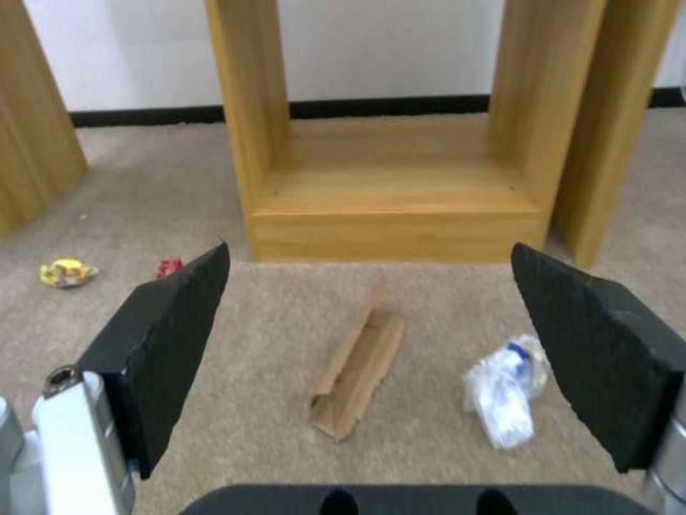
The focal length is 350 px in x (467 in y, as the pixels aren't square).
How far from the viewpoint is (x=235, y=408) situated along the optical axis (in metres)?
0.53

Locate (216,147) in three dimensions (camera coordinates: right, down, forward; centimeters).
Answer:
(-42.7, -27.7, 116.6)

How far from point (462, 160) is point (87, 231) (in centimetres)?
94.1

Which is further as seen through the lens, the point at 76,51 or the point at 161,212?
the point at 76,51

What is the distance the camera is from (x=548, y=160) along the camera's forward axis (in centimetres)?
62.3

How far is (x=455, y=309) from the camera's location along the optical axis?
0.63 meters

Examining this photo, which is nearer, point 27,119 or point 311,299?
point 311,299

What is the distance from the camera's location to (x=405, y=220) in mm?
677

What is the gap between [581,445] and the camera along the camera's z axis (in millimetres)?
461

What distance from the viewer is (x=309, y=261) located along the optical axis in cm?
74.0

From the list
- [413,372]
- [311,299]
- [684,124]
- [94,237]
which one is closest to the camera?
[413,372]

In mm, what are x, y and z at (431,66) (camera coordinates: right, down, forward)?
(302, -490, 1182)

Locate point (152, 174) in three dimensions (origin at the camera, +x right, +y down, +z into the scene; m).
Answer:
(-0.589, -0.193, 1.067)

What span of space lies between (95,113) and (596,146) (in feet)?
5.30

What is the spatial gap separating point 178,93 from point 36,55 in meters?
0.41

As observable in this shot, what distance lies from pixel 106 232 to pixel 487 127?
100.6 centimetres

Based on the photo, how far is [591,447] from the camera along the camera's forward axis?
18.08 inches

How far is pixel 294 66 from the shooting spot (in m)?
1.22

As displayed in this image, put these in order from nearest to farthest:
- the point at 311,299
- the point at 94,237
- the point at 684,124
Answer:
1. the point at 311,299
2. the point at 94,237
3. the point at 684,124

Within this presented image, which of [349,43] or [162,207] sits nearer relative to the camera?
[162,207]

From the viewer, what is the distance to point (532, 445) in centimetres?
46.7

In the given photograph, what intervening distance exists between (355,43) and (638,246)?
2.961 feet

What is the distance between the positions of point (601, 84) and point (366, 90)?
77.2 cm
